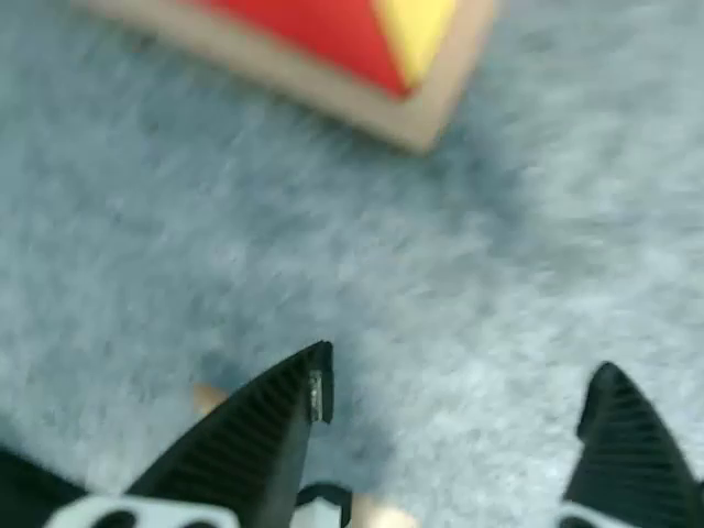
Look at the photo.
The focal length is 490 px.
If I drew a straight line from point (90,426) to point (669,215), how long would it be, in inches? 7.6
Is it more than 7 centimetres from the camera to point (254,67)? yes
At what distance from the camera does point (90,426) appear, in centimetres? 16.7
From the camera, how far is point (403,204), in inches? 5.6
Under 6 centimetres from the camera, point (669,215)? no
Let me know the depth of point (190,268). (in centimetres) 14.9
